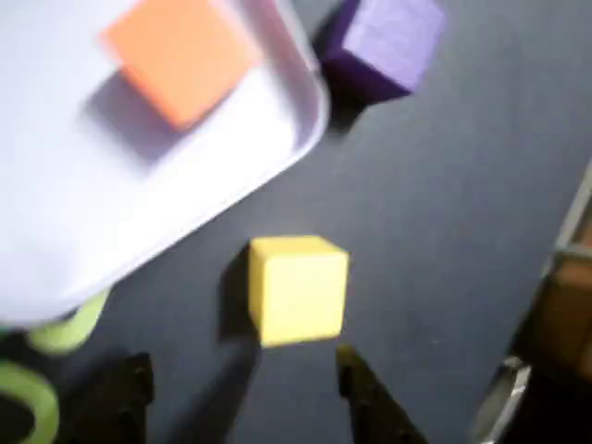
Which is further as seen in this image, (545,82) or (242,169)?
(545,82)

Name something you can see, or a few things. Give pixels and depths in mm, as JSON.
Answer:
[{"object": "orange block", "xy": [179, 55], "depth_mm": 65}, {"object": "purple block", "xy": [388, 42], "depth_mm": 82}, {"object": "yellow block", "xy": [296, 288], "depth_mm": 89}, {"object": "tray", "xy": [166, 203], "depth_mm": 94}]

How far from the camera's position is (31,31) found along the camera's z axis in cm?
7.6

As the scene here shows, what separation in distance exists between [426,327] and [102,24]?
5.91 inches

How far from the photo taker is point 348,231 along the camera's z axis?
0.114 metres

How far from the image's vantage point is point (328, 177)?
0.353ft

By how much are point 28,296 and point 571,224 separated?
1.335m

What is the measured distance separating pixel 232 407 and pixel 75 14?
12.8cm

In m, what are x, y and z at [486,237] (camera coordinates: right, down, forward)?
(0.079, 0.005, 0.133)

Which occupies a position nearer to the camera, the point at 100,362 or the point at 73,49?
the point at 73,49

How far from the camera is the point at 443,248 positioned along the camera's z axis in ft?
0.421

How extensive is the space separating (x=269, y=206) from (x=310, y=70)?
4.1 cm

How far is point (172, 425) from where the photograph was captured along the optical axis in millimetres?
112

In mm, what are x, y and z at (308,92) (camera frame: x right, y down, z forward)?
(4, -37, 88)

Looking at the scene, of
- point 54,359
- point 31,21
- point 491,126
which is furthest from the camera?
point 491,126

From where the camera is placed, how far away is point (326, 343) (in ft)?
0.403

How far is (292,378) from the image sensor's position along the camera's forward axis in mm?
122

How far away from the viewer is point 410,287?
12.8 centimetres
